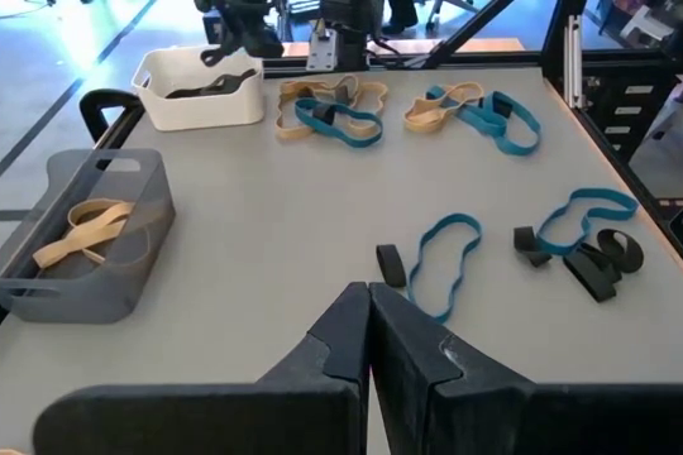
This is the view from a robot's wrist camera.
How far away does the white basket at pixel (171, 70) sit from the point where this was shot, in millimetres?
~716 mm.

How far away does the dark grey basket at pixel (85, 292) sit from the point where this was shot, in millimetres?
~366 mm.

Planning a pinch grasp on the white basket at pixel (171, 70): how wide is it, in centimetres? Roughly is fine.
~19 cm.

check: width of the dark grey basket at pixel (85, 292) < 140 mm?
No.

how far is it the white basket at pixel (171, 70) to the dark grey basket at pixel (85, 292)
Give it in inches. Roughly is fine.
~19 in.

